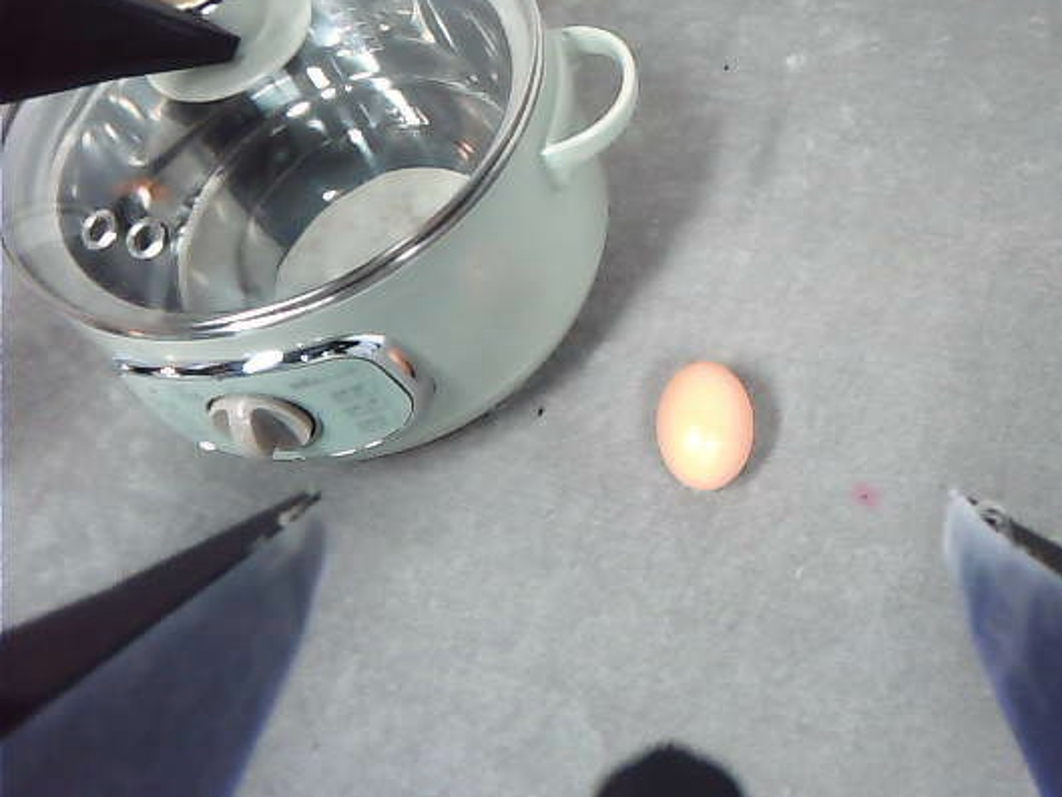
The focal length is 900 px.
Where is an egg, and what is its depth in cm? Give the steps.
Pixel: (703, 424)
Edges: (705, 362), (705, 490)
Apparent size = 490 − 362 = 128 px
Actual size ≈ 5.6 cm
Depth = focal length × actual size ÷ apparent size = 900 × 5.6 ÷ 128 = 39.4 cm
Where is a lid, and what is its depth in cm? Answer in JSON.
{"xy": [284, 105], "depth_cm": 45.2}
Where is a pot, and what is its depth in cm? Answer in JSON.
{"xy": [404, 294], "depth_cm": 34.0}
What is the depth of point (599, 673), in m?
0.377
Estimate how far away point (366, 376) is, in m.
0.352
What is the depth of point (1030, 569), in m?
0.109
